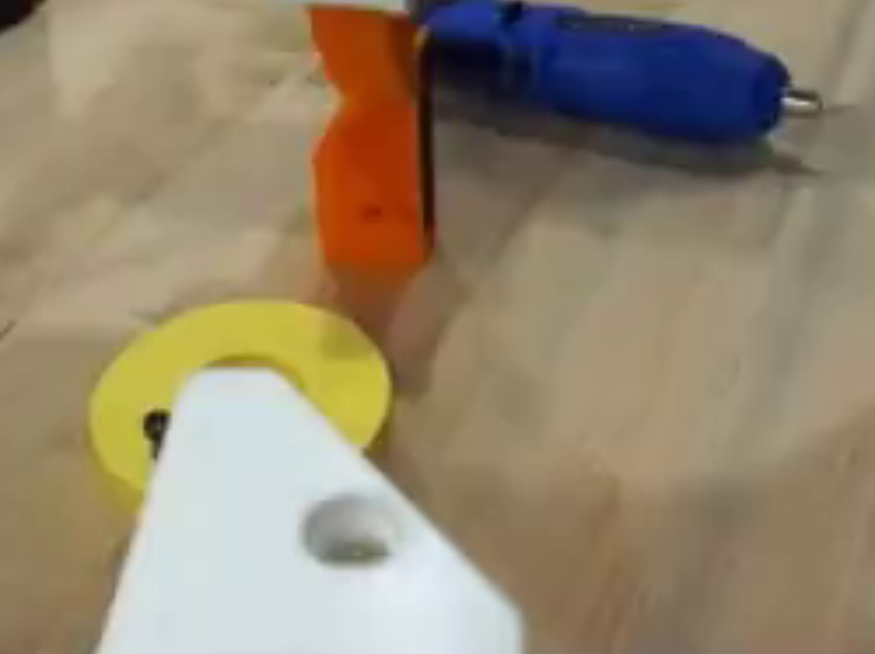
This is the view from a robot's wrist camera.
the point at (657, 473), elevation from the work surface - 0.0 cm
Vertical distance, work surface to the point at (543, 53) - 3.4 cm
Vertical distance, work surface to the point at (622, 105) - 1.9 cm
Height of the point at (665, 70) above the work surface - 3.6 cm
